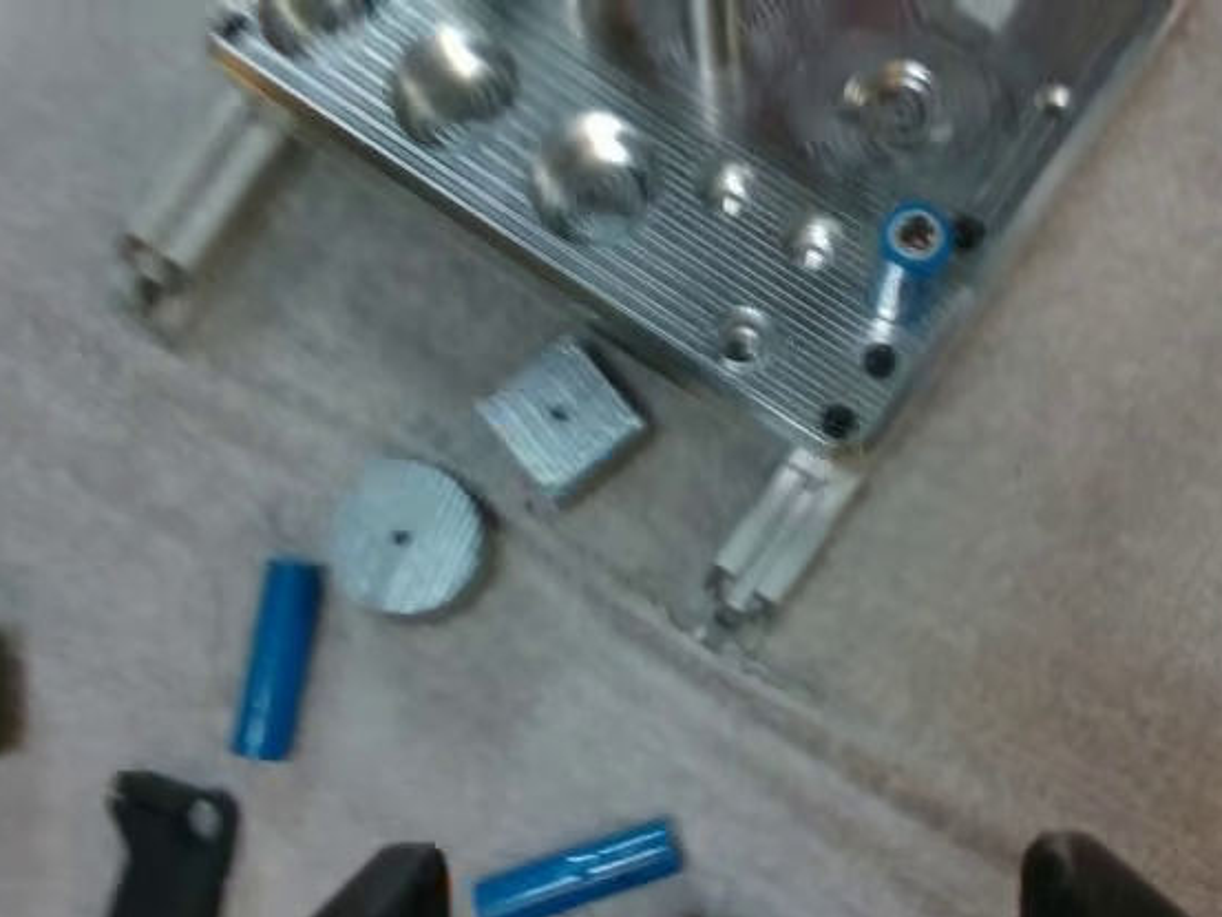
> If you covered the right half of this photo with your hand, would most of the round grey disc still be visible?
yes
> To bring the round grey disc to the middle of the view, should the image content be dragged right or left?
right
